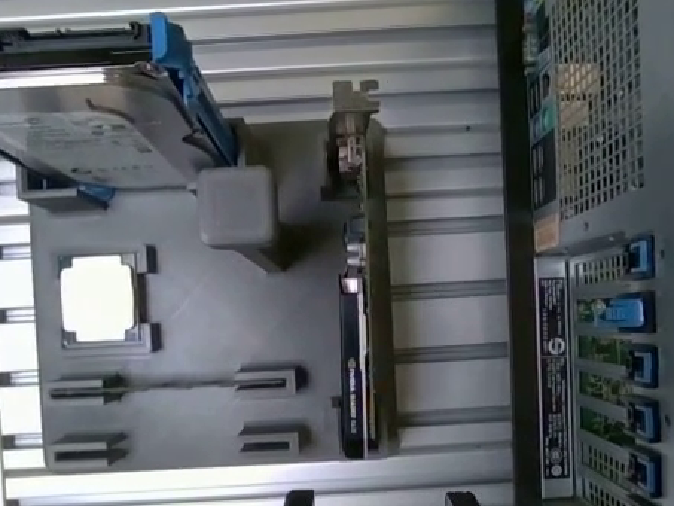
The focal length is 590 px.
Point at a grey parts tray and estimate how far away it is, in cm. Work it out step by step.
Pixel: (217, 317)
Edge pixels: (189, 194), (203, 464)
Span in pixels = √((203 − 189)² + (464 − 194)²) = 270 px
True span ≈ 16.4 cm
Depth = focal length × true span ÷ span in pixels = 590 × 16.4 ÷ 270 = 35.8 cm
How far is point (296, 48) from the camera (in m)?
0.360
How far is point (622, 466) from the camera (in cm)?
28.8
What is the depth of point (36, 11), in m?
0.359
